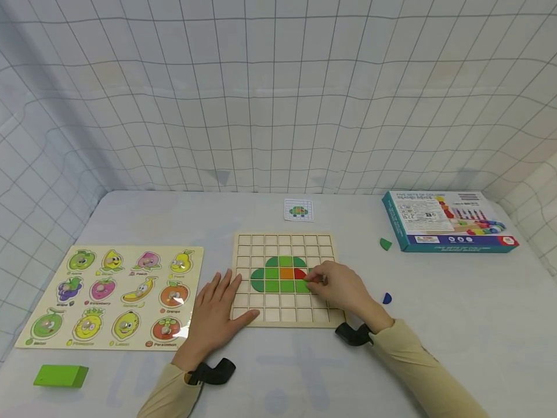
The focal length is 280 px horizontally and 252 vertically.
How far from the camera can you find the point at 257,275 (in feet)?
1.824

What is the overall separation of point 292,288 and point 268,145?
0.330 meters

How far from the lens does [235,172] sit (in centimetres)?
66.1

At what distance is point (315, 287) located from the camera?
0.512 metres

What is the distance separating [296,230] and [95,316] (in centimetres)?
43.8

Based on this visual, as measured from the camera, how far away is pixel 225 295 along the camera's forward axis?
0.502 meters

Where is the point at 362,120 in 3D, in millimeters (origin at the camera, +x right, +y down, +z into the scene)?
(162, -188, 549)

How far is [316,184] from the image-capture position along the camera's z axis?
0.700m

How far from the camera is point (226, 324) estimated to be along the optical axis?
0.464 meters

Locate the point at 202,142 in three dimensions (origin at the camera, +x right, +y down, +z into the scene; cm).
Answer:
(-16.1, -15.6, 58.2)

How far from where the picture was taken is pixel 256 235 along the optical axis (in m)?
0.625

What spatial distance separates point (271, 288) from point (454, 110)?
0.509 m

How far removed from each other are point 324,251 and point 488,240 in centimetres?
33.4

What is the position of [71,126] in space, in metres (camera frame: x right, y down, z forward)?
(-0.419, -0.185, 0.532)

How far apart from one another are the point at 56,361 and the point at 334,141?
673 millimetres

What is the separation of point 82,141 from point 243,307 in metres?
0.510

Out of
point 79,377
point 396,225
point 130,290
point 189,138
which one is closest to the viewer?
point 79,377

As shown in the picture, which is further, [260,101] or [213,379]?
[260,101]

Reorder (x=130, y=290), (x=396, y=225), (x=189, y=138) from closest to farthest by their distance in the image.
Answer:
(x=130, y=290), (x=189, y=138), (x=396, y=225)

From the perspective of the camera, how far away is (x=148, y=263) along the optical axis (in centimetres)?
55.8

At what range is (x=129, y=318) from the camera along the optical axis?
0.482 meters

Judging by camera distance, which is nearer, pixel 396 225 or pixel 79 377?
pixel 79 377

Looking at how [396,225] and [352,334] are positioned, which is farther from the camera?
[396,225]
